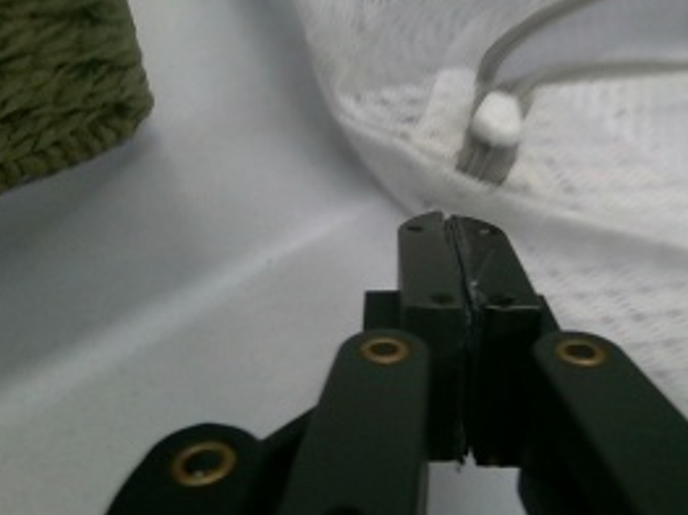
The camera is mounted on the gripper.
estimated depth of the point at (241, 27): 151 mm
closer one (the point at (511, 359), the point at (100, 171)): the point at (511, 359)
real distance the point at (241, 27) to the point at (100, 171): 55 mm
